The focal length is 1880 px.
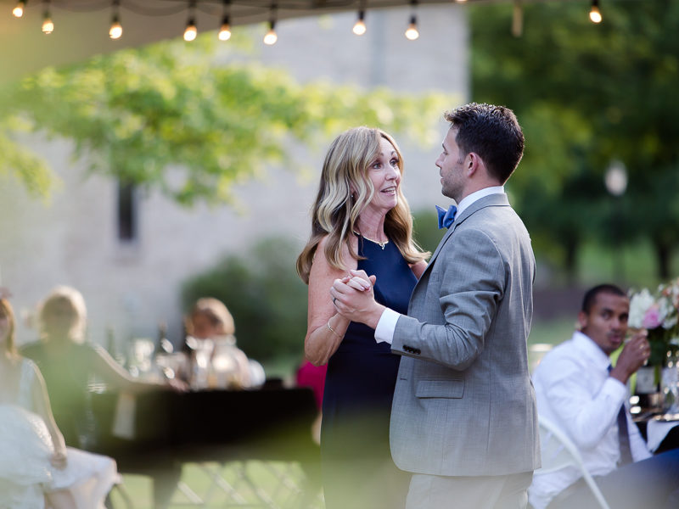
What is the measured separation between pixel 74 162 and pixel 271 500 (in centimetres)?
998

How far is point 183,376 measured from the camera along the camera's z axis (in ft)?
49.1

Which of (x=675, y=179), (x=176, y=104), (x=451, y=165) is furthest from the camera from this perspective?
(x=675, y=179)

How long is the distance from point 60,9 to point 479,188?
7.25 metres

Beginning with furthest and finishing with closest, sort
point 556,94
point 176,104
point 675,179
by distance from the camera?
point 675,179
point 556,94
point 176,104

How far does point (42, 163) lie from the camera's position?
22.9 meters

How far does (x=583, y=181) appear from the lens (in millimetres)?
63031

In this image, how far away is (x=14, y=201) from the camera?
1461 inches

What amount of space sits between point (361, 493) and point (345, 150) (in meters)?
1.23

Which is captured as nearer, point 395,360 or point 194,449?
point 395,360

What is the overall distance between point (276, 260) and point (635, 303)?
98.6 ft

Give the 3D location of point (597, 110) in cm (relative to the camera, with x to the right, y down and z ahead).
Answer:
(658, -366, 4788)

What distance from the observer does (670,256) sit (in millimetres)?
68785

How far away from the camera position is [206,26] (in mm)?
13468

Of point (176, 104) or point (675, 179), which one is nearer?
point (176, 104)

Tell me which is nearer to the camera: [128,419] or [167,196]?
[128,419]

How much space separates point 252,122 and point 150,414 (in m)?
12.7

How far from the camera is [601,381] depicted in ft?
30.9

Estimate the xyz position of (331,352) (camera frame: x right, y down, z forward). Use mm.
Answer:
(-28, 335, 6429)

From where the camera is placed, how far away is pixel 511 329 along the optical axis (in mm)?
5831

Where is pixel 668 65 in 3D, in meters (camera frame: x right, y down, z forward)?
(7.76, -4.45, 44.34)

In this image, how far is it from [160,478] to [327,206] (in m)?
7.18

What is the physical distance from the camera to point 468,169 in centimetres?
599
